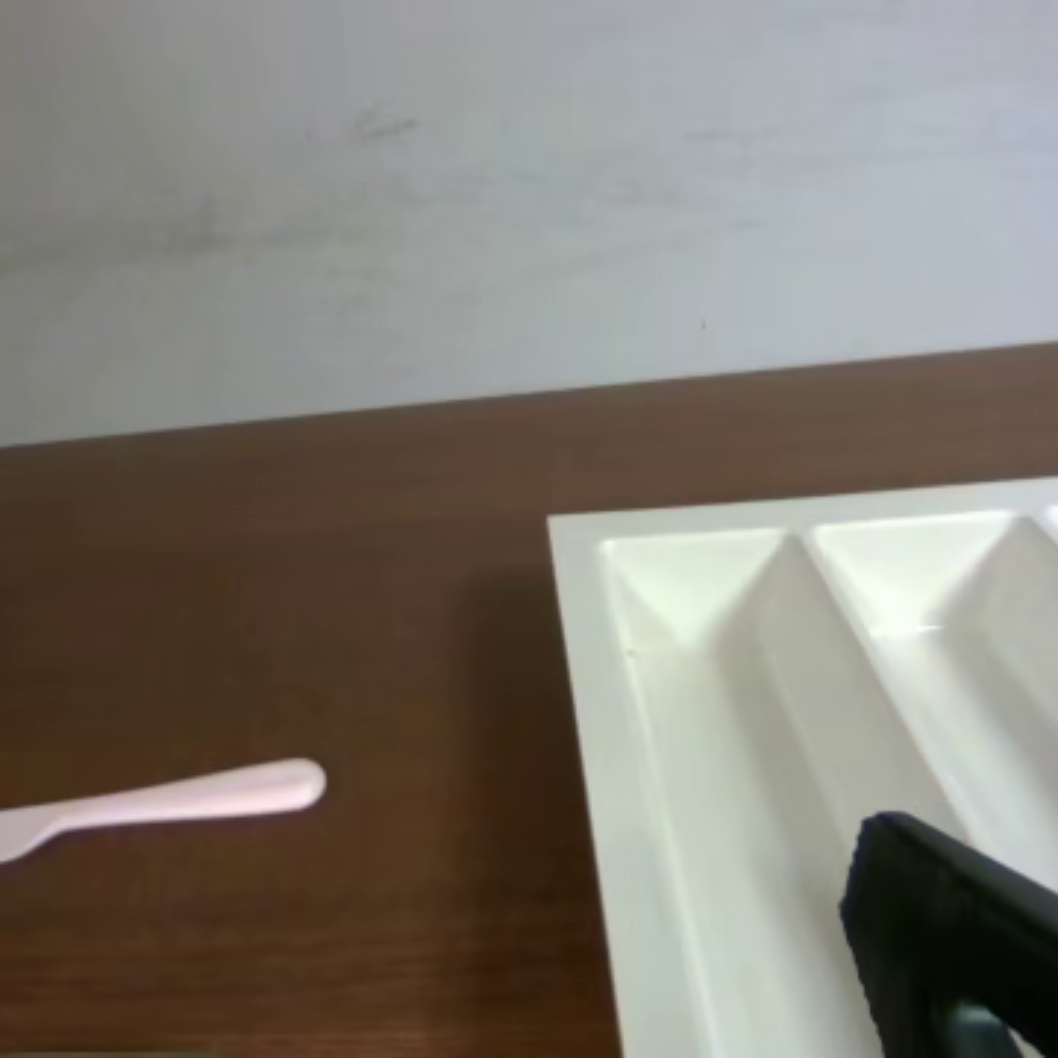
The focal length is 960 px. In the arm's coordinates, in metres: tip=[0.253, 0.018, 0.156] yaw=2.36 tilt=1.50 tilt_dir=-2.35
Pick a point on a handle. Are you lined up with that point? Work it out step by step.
Handle: at (265, 789)
Where the gripper would land if lowered vertically: below the picture
Error right in the picture ≈ -0.066 m
Error up in the picture ≈ 0.177 m
Picture right, in the arm's axes = (cos(yaw), sin(yaw)) = (cos(2.36), sin(2.36)) = (-0.710, 0.704)
Picture up, in the arm's axes = (-sin(yaw), cos(yaw)) = (-0.704, -0.710)
Move = error right × picture right + error up × picture up = -0.066 × (-0.710, 0.704) + 0.177 × (-0.704, -0.710) = (-0.078, -0.172) m
Target = tip + move = (0.253, 0.018) + (-0.078, -0.172) = (0.175, -0.154) m
Distance to move = √((-0.078)² + (-0.172)²) = 0.189 m
Lined up (within 0.02 m)? 0.189 ≥ 0.02, so no
